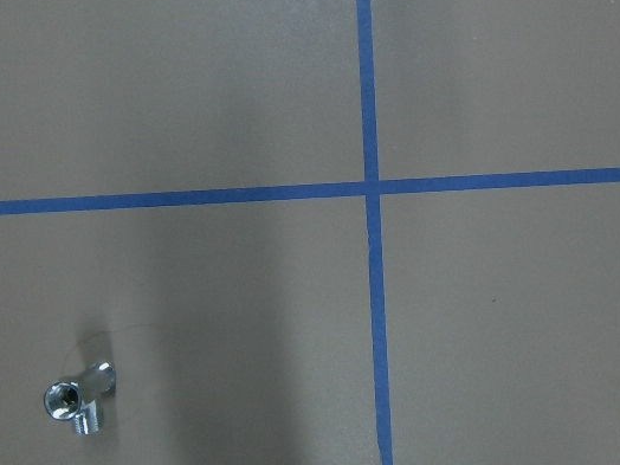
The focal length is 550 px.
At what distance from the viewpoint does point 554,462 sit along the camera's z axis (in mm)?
388

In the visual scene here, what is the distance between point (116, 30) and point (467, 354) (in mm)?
347

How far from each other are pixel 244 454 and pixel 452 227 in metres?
0.221

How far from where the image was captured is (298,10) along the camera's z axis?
1.286ft

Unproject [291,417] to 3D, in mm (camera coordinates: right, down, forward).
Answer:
(-13, 133, 396)

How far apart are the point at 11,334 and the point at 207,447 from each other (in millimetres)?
166

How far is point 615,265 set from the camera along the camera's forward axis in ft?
1.258

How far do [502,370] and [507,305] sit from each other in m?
0.046

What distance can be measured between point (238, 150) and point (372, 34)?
128 millimetres

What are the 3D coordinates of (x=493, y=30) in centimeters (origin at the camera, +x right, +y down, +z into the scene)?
(13.2, -14.5, 38.5)

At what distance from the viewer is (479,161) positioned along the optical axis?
38.7cm

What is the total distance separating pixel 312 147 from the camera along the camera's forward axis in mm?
393

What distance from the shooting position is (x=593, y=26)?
1.250ft

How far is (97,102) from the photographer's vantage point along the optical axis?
1.315 feet

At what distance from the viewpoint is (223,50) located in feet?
1.297

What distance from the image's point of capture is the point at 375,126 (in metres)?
0.390

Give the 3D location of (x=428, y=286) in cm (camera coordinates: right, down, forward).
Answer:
(8.5, 3.9, 39.0)

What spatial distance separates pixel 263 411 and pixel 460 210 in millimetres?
203
